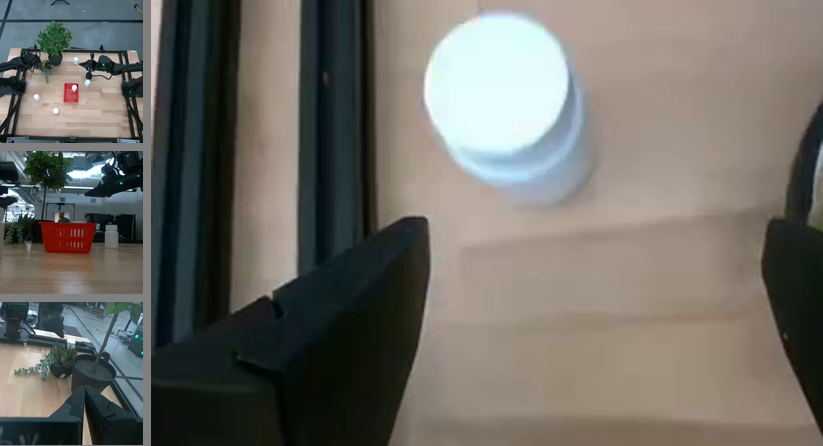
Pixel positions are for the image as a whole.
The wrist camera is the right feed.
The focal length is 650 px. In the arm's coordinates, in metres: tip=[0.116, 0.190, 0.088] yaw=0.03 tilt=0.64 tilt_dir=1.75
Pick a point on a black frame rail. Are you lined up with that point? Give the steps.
Black frame rail: pixel (337, 7)
Going straight down, the gripper lands at: (586, 279)
Offset right in the image: about -0.081 m
Offset up in the image: about 0.089 m
Image right, in the arm's axes = (cos(yaw), sin(yaw)) = (cos(0.03), sin(0.03)) = (1.000, 0.030)
Image up, in the arm's axes = (-sin(yaw), cos(yaw)) = (-0.030, 1.000)
Move = offset right * image right + offset up * image up = -0.081 * (1.000, 0.030) + 0.089 * (-0.030, 1.000) = (-0.084, 0.087) m
Goal = tip + move = (0.116, 0.190) + (-0.084, 0.087) = (0.032, 0.277) m
Length of the move = sqrt((-0.084)^2 + 0.087^2) = 0.121 m
Lined up (within 0.02 m)? 0.121 >= 0.02, so no
